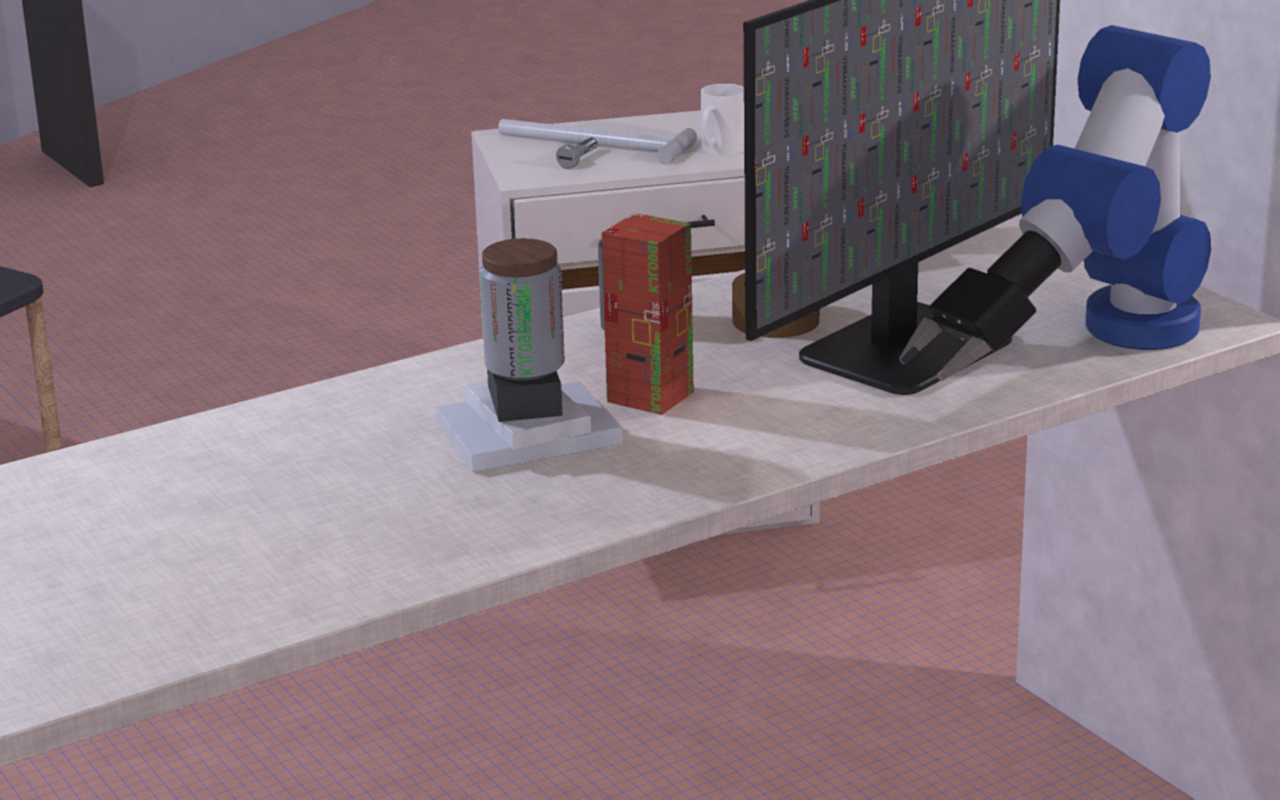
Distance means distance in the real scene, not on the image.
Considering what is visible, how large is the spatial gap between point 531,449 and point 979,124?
67.0 centimetres

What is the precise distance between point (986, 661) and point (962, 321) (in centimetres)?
127.5

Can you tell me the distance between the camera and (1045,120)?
9.633 ft

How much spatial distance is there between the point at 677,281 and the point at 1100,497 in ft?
3.185

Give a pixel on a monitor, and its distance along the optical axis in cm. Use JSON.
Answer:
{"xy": [884, 161], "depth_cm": 271.2}

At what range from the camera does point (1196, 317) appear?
9.338 feet

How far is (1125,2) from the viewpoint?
310.8 centimetres

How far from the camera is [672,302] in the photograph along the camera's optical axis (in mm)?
2674

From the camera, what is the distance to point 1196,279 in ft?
9.329

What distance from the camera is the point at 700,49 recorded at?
6714mm

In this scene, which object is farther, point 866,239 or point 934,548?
point 934,548

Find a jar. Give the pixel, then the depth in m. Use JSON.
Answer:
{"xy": [522, 309], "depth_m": 2.564}

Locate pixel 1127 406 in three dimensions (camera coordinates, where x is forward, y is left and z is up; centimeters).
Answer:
(329.6, -65.6, -0.9)

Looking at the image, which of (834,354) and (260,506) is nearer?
(260,506)

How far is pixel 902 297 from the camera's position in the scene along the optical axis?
2.829 m

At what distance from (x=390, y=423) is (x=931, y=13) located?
29.51 inches

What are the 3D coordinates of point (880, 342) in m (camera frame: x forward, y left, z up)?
(2.840, -0.279, 0.067)

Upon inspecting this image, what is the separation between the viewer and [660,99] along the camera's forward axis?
6.314 m

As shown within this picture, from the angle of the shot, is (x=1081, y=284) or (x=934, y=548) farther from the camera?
(x=934, y=548)
